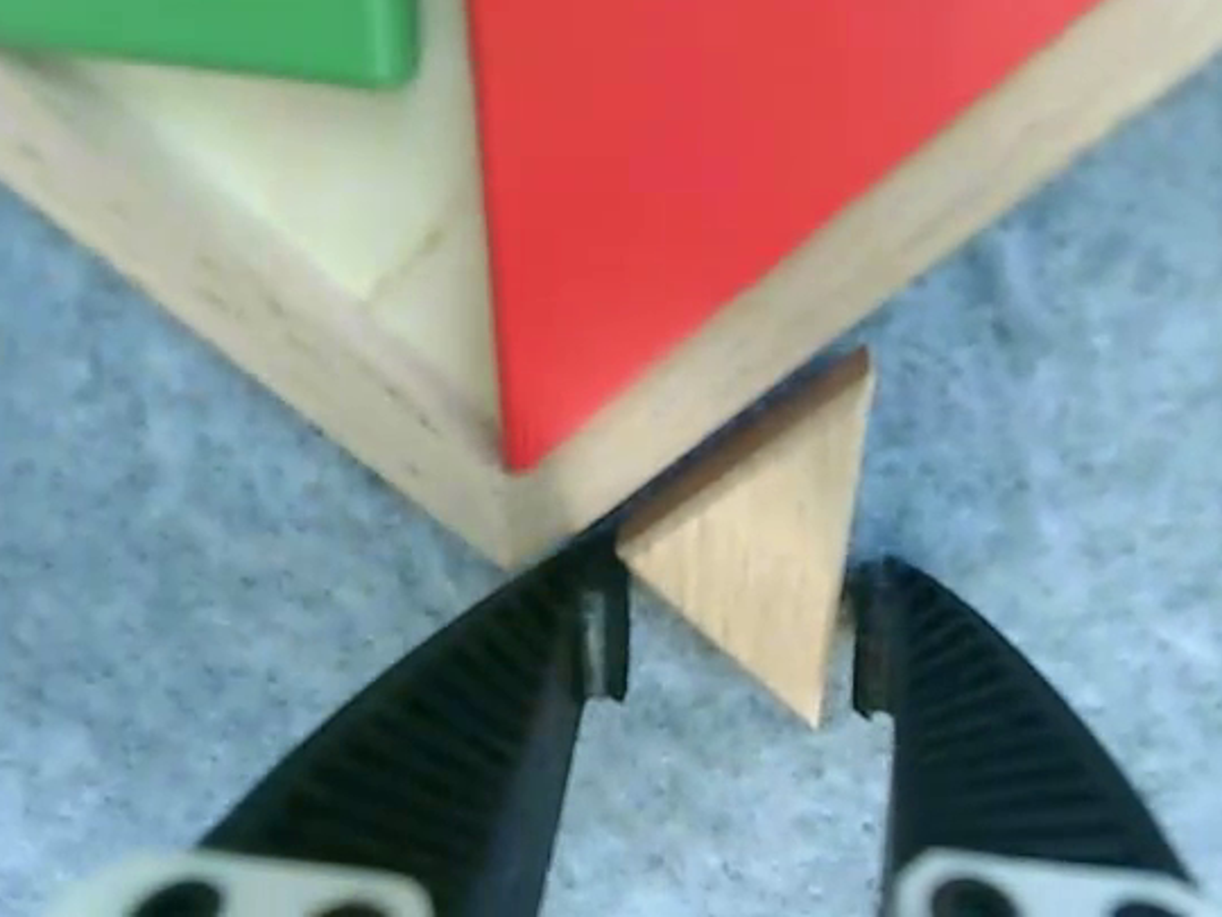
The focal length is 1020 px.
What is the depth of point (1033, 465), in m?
0.108
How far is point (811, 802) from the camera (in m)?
0.137
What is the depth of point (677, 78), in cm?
8.0
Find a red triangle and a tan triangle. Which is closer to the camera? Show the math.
Red triangle: pixel (727, 21), depth ≈ 7.7 cm
Tan triangle: pixel (743, 537), depth ≈ 10.4 cm
Depths: 7.7 < 10.4
Closer: red triangle
